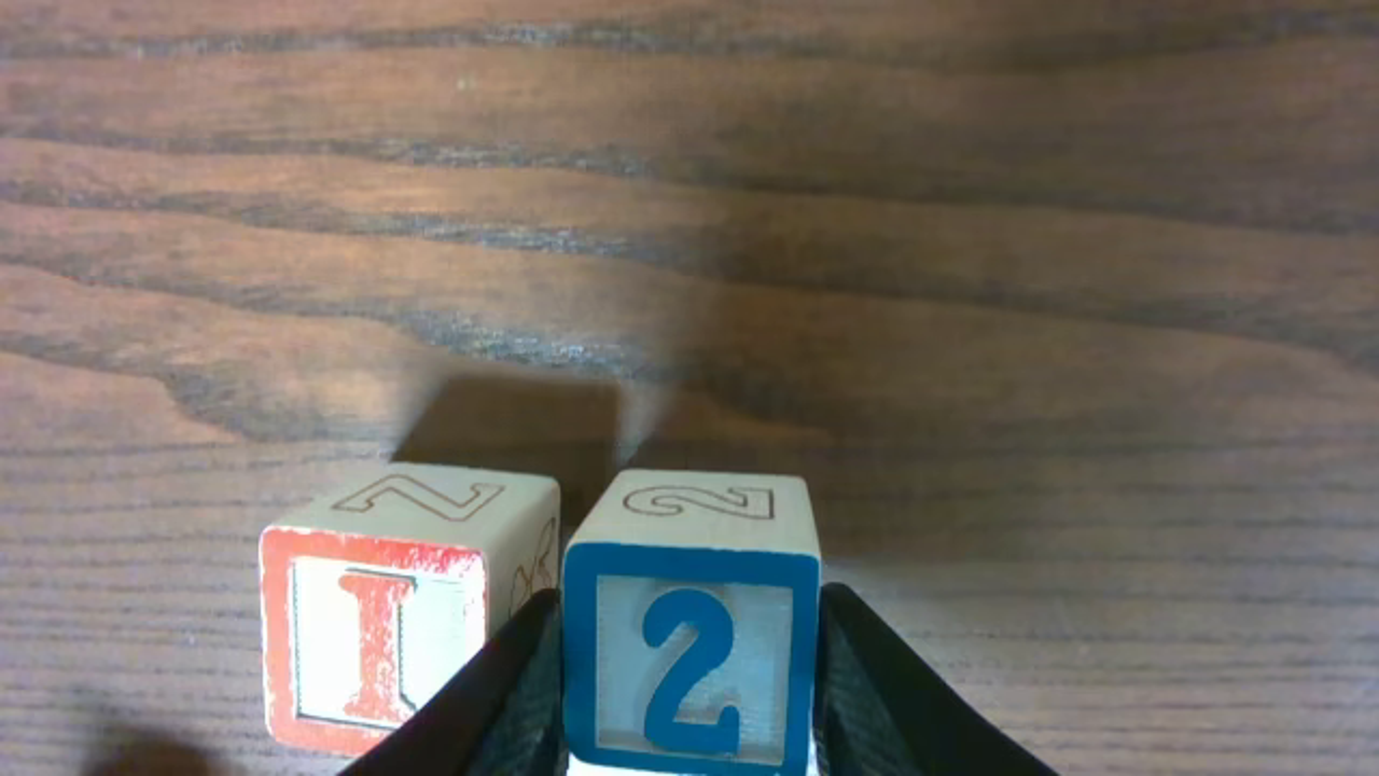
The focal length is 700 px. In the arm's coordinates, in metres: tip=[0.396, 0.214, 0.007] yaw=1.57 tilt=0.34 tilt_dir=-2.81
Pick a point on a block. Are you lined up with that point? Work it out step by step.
Block: pixel (692, 557)
Spot straight below the gripper: (681, 641)
Gap right in the picture ≈ 0.003 m
Gap up in the picture ≈ 0.017 m
Picture right, in the arm's axes = (cos(yaw), sin(yaw)) = (cos(1.57), sin(1.57)) = (0.001, 1.000)
Picture up, in the arm's axes = (-sin(yaw), cos(yaw)) = (-1.000, 0.001)
Move = gap right · picture right + gap up · picture up = 0.003 · (0.001, 1.000) + 0.017 · (-1.000, 0.001) = (-0.017, 0.003) m
Goal = tip + move = (0.396, 0.214) + (-0.017, 0.003) = (0.379, 0.217) m
Length of the move = √((-0.017)² + 0.003²) = 0.017 m
Lined up (within 0.02 m)? 0.017 < 0.02, so yes
